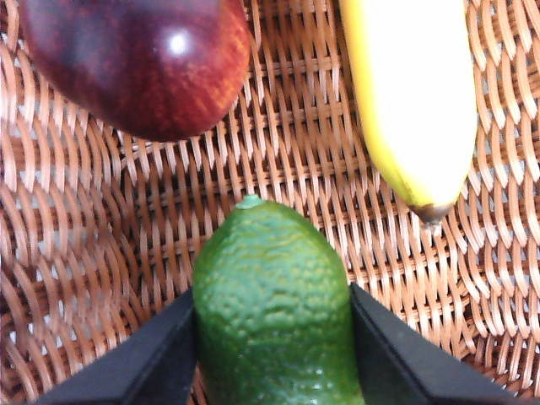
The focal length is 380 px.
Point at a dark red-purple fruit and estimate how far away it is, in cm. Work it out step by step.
Position in the image: (136, 63)
Edges: (40, 70), (245, 70)
Apparent size = 245 − 40 = 205 px
True size ≈ 5.8 cm
Distance = focal length × true size / apparent size = 380 × 5.8 / 205 = 10.8 cm
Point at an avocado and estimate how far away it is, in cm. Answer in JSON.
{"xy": [270, 313], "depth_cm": 9.1}
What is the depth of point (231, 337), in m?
0.09
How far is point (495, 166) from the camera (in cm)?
15.1
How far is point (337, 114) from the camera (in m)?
0.16
